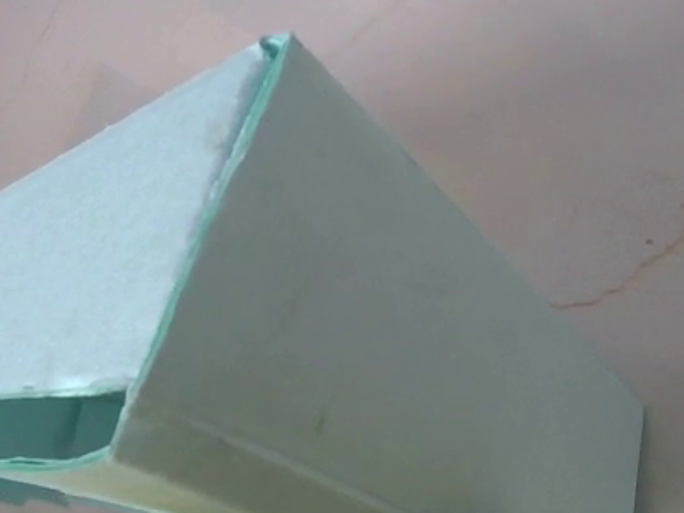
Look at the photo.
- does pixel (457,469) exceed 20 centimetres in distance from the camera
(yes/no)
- no
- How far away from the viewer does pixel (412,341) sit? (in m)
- Maybe 0.080 metres.
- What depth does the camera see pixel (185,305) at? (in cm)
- Depth: 6.1 centimetres.
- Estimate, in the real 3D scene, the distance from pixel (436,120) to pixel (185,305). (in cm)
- Straight line: 13.8 centimetres.
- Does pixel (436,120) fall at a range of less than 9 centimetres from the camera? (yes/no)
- no
